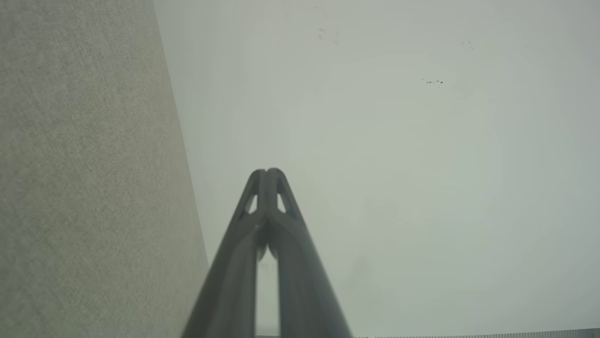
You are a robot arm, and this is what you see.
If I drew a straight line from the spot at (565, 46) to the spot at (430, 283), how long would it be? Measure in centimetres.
Straight line: 79.2 cm.
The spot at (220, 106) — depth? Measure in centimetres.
About 58.9 cm.
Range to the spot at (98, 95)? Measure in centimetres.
About 19.7 cm.
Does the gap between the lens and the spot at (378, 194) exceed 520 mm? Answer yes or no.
yes
